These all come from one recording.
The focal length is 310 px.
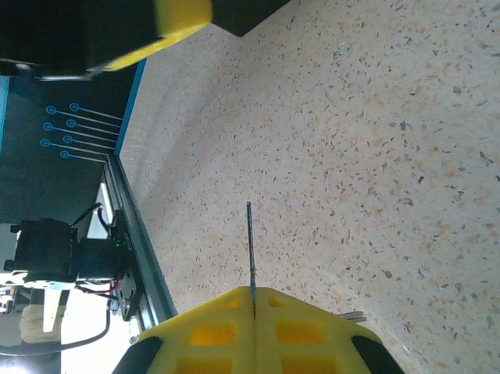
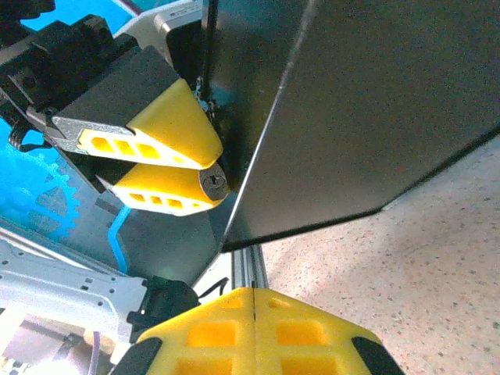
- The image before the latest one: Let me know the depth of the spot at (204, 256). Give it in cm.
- That's 29.3 centimeters.
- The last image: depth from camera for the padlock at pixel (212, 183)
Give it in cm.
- About 16.6 centimeters.
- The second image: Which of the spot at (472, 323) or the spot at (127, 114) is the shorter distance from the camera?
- Should be the spot at (127, 114).
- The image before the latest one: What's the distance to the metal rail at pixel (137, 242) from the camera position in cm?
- I'd estimate 44.8 centimeters.
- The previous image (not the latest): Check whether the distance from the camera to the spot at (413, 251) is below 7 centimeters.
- Nope
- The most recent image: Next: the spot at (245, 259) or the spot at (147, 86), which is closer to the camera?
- The spot at (147, 86) is closest.
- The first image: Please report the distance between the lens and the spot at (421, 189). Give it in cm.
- Close to 14.2 centimeters.
